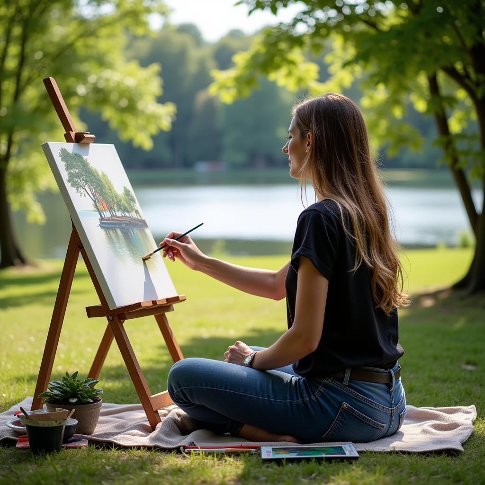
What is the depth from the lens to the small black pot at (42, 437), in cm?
310.7
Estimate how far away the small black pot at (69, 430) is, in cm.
328.1
